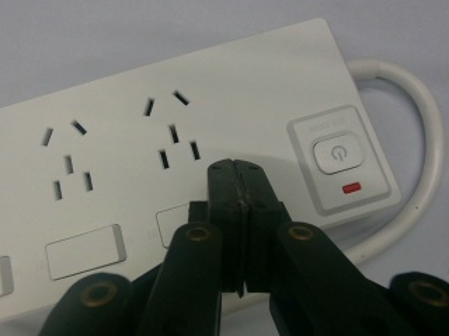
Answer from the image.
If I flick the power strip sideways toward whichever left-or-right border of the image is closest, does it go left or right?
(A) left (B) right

(A) left

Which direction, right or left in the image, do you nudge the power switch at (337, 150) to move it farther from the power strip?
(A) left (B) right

(B) right

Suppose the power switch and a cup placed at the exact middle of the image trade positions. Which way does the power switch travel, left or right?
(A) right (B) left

(B) left

